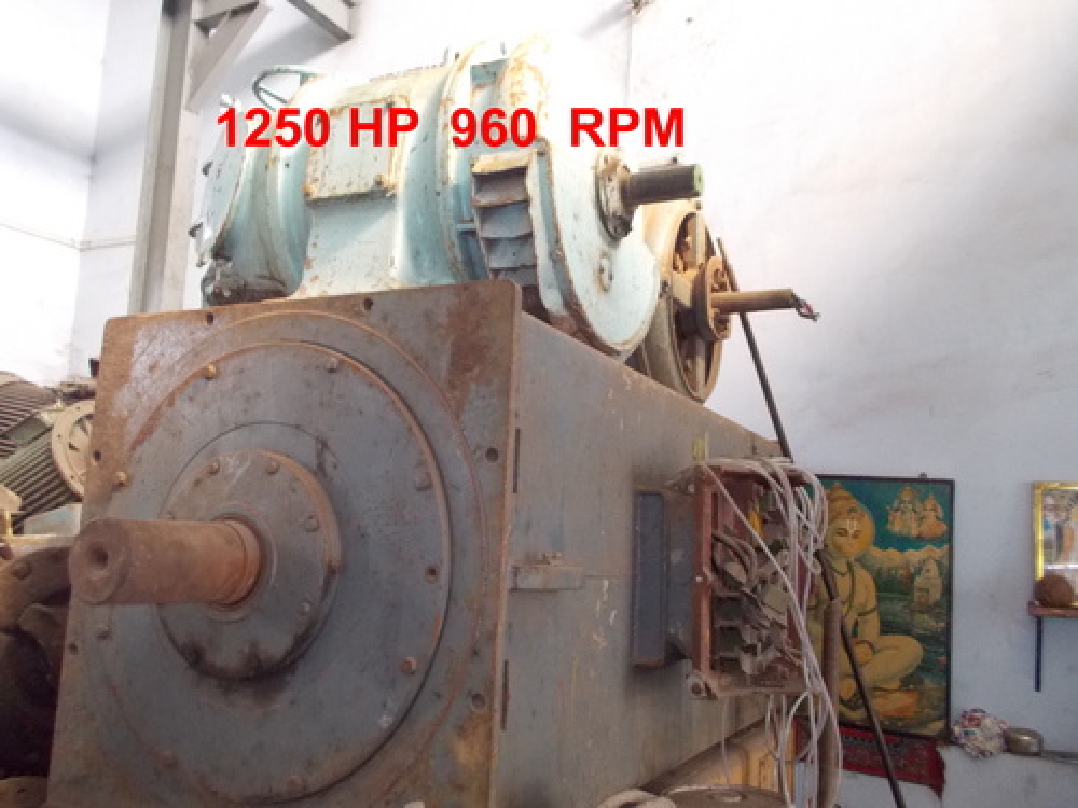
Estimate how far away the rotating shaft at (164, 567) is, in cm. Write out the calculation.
Opposite edges: (68, 561), (261, 561)
Physical span ≈ 34.9 cm
Span in pixels = 261 - 68 = 193 px
Focal length ≈ 900 px
Distance = focal length × physical span / span in pixels = 900 × 34.9 / 193 = 162.7 cm
